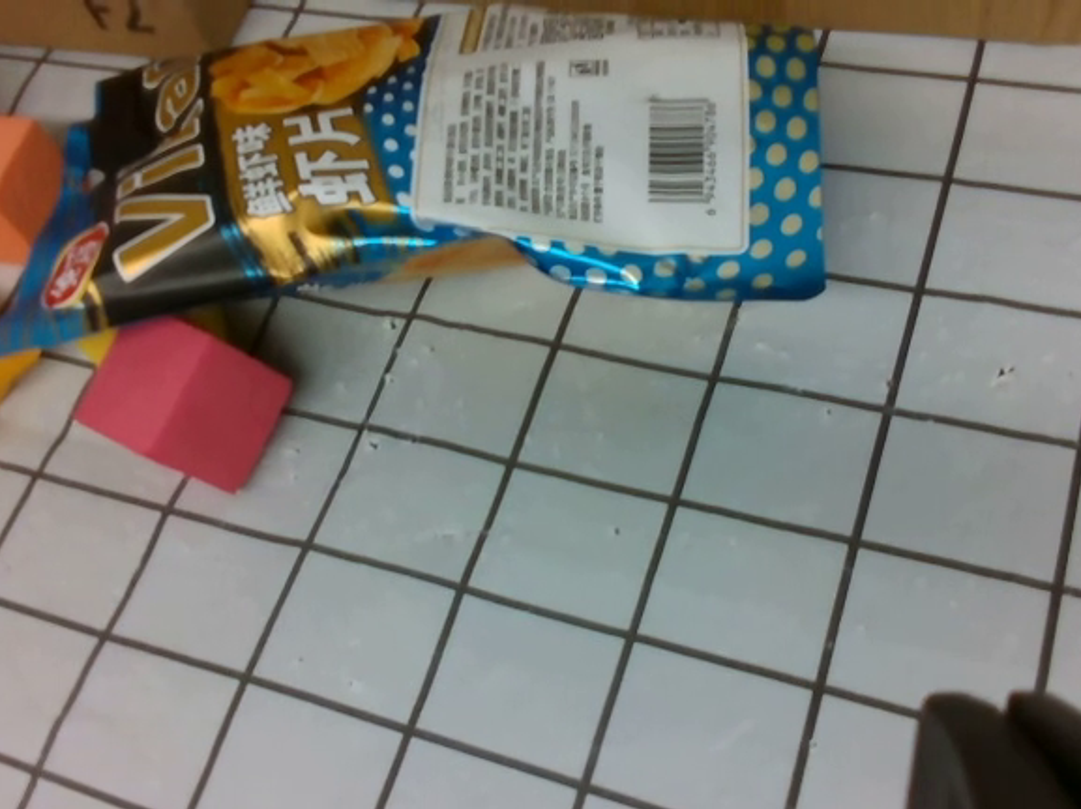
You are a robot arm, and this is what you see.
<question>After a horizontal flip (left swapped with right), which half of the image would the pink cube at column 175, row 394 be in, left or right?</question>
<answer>right</answer>
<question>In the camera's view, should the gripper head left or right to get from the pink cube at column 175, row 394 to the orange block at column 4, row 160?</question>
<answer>left</answer>
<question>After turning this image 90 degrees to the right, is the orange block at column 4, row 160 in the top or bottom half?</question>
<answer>top</answer>
